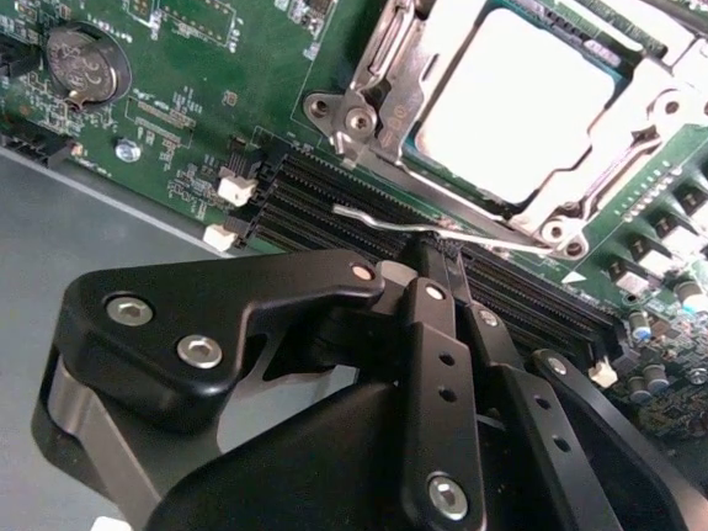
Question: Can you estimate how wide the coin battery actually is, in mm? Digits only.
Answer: 24

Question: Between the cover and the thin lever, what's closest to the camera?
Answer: cover

